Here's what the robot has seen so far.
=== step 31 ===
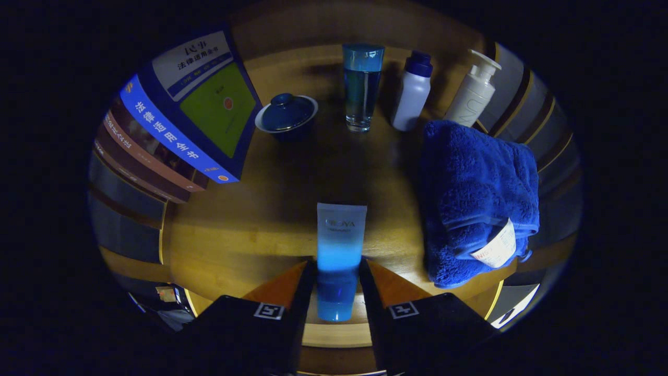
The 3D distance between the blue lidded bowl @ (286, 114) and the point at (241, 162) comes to 9.3 cm.
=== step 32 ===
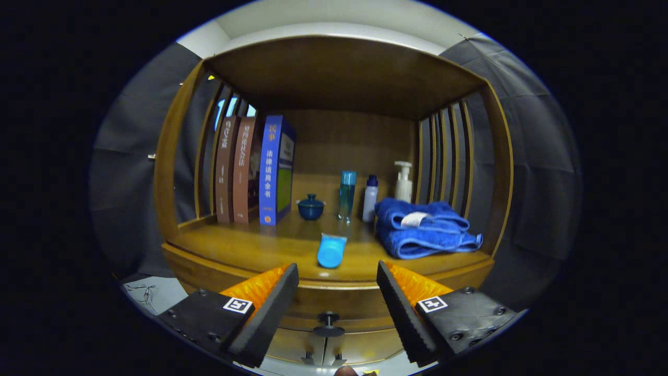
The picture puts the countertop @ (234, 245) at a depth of 21.5 cm.
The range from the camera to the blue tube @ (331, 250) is 18.6 cm.
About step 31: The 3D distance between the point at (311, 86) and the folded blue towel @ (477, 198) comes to 26.2 cm.
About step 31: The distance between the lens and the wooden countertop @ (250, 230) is 16.3 cm.
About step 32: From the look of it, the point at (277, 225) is 34.6 cm from the camera.
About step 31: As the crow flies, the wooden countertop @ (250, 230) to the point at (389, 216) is 14.6 cm.
